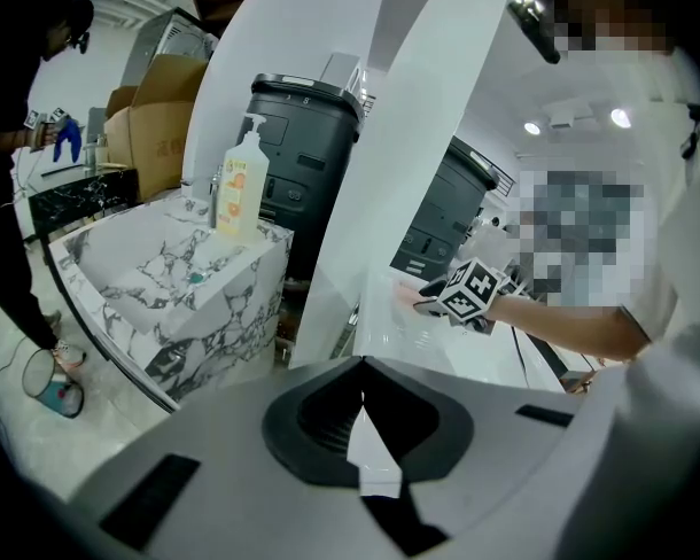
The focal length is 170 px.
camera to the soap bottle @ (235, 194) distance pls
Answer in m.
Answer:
Approx. 0.340 meters.
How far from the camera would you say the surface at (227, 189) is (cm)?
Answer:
Approx. 33.8 centimeters.
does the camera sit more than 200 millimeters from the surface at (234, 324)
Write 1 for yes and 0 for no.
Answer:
1
